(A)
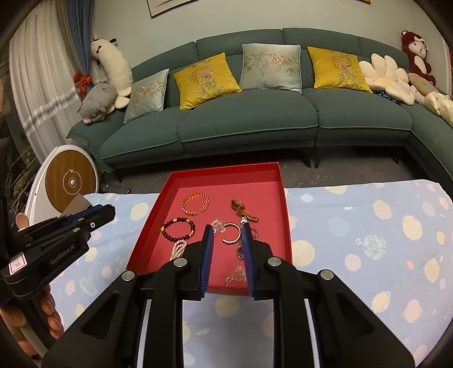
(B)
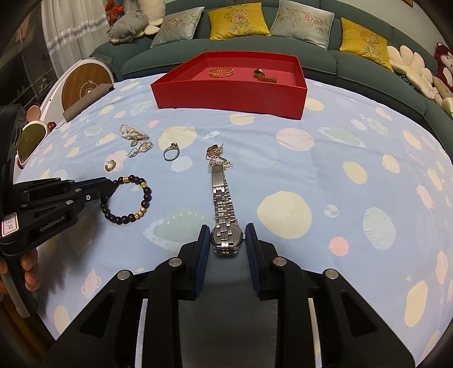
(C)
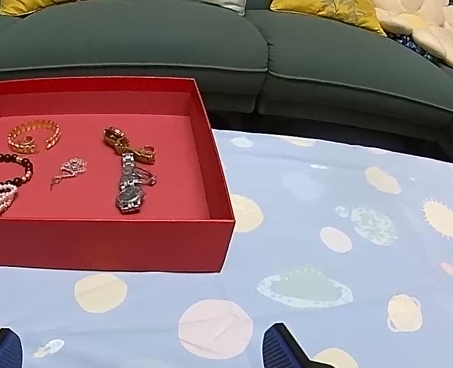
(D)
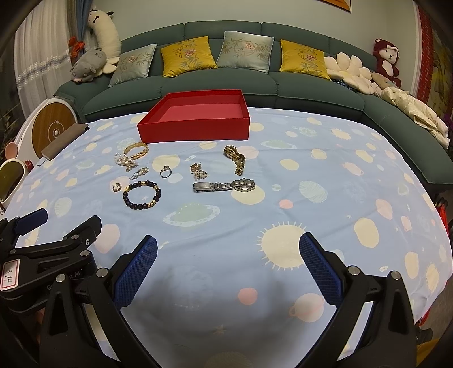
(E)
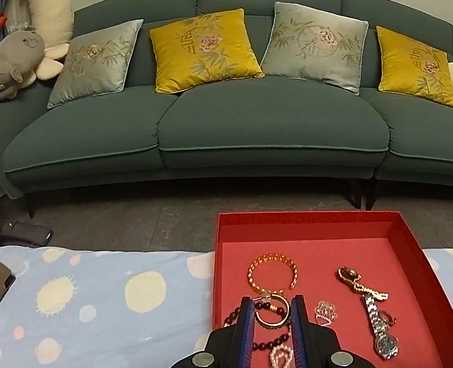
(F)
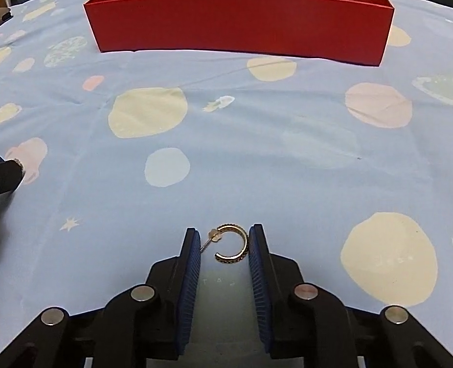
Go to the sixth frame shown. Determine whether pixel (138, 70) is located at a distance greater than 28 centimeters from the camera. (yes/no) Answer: no
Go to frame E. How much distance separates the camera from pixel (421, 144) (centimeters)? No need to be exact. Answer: 74 centimeters
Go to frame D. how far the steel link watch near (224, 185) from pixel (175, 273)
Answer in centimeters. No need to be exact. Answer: 14 centimeters
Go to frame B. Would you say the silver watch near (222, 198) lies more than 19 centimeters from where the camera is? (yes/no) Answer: no
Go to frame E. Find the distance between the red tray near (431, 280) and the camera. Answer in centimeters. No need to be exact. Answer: 23 centimeters
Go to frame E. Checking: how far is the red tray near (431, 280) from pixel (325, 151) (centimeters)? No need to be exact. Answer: 58 centimeters
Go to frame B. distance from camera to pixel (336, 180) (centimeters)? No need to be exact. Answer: 16 centimeters
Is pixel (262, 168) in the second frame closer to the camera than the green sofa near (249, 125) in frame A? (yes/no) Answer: yes
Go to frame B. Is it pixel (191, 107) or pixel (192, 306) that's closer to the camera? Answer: pixel (192, 306)
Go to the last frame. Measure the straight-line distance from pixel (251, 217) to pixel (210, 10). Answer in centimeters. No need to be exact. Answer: 15 centimeters
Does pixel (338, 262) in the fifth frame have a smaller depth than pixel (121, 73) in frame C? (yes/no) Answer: yes
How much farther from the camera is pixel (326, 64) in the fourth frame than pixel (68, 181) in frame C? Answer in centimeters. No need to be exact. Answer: 75 centimeters
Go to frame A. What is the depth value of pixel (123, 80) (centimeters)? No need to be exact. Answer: 127 centimeters
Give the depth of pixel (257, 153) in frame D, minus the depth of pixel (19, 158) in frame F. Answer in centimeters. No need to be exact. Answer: 15 centimeters
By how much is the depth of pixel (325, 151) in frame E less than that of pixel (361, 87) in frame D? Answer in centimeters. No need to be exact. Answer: 15 centimeters
